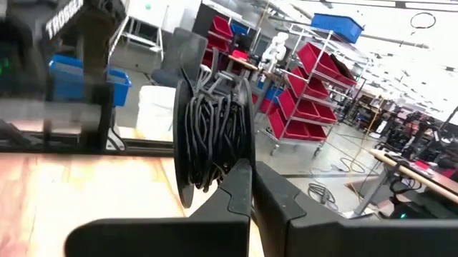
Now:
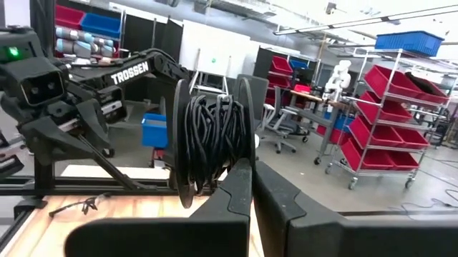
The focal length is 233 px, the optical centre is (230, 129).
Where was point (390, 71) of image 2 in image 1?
[319, 50]
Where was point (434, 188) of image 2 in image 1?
[334, 157]
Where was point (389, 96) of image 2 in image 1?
[315, 73]
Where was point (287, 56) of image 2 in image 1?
[229, 18]
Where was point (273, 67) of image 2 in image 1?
[213, 27]
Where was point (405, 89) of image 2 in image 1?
[328, 69]
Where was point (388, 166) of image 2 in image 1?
[305, 136]
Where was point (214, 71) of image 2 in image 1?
[148, 20]
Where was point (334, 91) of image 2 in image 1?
[269, 61]
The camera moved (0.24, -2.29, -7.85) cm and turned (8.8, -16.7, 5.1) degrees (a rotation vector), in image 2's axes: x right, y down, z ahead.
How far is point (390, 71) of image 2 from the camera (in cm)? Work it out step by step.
Same point in image 1: (319, 50)
Lens distortion: small
Without the rotation = (319, 50) rotated by (-8.8, 16.7, -5.1) degrees = (395, 67)
Disparity in x = 395 - 390 = 5 px, too small to triangulate
Estimated depth: about 272.7 cm
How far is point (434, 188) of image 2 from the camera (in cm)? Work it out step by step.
Same point in image 1: (334, 157)
Lens distortion: small
Without the rotation = (334, 157) rotated by (-8.8, 16.7, -5.1) degrees = (441, 189)
Disparity in x = 441 - 434 = 7 px, too small to triangulate
Estimated depth: about 350.3 cm
